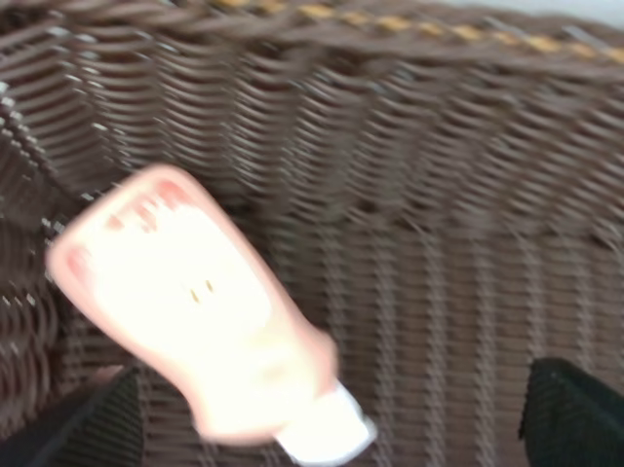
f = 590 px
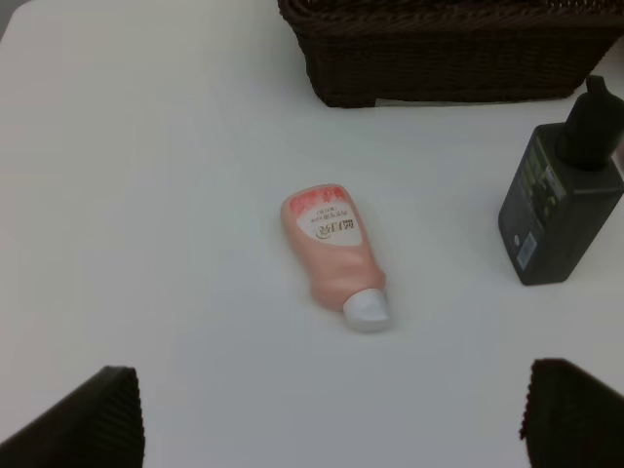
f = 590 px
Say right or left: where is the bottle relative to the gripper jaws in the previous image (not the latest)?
left

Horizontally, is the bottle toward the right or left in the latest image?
right

